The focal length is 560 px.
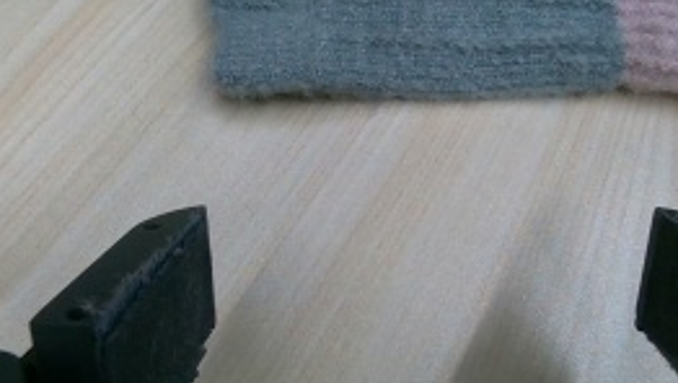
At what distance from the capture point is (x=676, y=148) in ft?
0.45

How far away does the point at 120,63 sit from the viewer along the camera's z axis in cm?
13.8

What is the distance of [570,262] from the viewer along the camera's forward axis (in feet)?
0.40

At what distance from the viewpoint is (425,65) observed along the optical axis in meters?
0.14

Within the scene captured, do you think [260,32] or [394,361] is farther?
[260,32]

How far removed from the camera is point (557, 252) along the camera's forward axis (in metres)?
0.12

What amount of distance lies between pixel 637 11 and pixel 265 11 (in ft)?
0.30

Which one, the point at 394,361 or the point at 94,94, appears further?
the point at 94,94

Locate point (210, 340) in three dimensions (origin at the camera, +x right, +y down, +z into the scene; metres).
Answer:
(-0.025, 0.029, 0.111)

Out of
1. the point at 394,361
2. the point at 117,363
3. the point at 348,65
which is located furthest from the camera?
the point at 348,65

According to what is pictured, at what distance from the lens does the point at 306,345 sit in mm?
112

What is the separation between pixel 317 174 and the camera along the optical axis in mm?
128

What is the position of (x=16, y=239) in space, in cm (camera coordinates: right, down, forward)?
(-6.6, 1.0, 11.8)

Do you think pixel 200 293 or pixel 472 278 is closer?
pixel 200 293

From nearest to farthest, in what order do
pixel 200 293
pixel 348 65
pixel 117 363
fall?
pixel 117 363 → pixel 200 293 → pixel 348 65

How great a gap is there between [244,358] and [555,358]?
6.3cm

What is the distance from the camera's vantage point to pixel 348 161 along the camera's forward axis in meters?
0.13

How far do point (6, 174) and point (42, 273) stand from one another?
25 millimetres

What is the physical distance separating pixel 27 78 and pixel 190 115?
0.04m

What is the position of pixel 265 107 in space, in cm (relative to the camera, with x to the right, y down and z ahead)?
(-1.7, -2.0, 13.5)

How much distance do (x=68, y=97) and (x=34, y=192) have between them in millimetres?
25

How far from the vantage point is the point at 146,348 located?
2.71 inches

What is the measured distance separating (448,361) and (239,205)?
0.181 ft
